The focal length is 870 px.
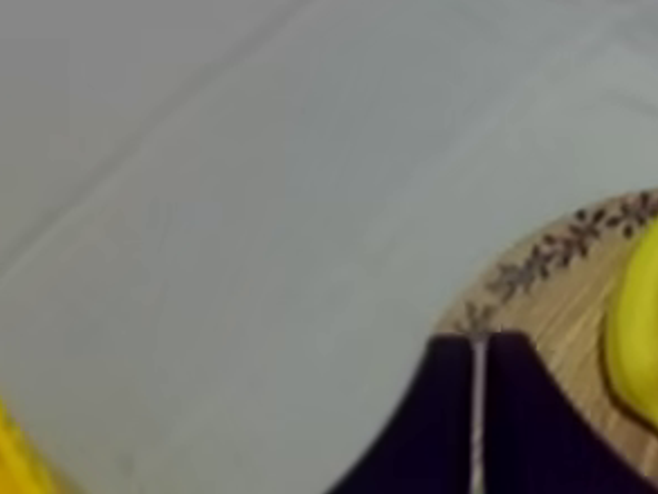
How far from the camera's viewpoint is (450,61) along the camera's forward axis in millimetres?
600

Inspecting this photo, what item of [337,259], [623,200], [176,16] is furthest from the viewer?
[176,16]

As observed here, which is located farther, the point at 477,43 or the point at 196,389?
the point at 477,43

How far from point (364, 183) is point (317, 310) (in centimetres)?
9.4

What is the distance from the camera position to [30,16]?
563 mm

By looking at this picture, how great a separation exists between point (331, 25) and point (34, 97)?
231 millimetres

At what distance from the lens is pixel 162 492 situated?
49.6cm

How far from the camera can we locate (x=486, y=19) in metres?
0.612

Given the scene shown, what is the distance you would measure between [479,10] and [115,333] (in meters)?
0.347

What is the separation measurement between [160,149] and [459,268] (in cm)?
25.4

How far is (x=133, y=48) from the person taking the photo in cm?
61.5

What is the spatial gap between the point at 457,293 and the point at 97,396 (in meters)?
0.240

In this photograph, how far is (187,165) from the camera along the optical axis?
2.045ft

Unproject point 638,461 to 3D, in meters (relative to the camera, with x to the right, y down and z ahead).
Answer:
(0.156, 0.112, 0.416)

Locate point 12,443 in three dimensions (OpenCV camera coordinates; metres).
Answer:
(-0.158, 0.096, 0.401)

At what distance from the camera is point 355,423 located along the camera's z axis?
0.481m

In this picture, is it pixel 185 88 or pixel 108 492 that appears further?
pixel 185 88

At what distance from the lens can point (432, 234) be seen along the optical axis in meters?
0.529

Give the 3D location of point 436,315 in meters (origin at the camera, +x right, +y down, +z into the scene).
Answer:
(0.062, 0.040, 0.500)

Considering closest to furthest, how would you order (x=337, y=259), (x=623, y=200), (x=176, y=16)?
1. (x=623, y=200)
2. (x=337, y=259)
3. (x=176, y=16)

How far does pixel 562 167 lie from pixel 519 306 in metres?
0.106

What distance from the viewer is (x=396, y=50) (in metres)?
0.622
